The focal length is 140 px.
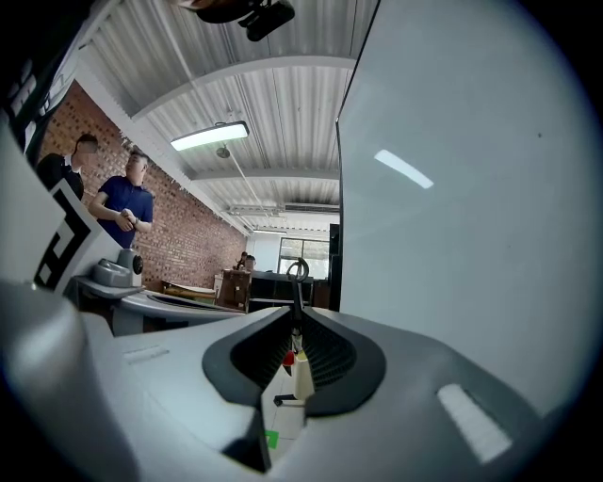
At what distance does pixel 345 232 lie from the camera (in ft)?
1.115

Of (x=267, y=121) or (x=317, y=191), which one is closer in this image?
(x=267, y=121)

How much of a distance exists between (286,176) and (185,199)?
83.78 inches

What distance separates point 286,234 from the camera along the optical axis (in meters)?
4.676

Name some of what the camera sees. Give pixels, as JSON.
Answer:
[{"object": "thin black marker", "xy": [298, 303]}]

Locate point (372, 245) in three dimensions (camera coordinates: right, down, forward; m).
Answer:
(0.117, 0.010, 0.219)

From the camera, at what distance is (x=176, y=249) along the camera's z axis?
228.0 centimetres

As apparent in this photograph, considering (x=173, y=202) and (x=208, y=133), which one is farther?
(x=173, y=202)

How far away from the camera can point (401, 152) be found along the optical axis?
0.153 meters

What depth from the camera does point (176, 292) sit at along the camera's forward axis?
1.484 m

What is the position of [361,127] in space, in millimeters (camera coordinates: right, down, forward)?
(146, -272, 279)

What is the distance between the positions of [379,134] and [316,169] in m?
2.427

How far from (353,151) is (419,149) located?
0.784 feet

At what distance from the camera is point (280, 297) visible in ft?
6.035

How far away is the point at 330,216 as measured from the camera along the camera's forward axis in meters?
3.421

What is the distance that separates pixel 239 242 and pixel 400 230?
5081 millimetres

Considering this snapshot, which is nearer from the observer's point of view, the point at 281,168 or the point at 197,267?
the point at 281,168

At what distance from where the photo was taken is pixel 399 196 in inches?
6.33
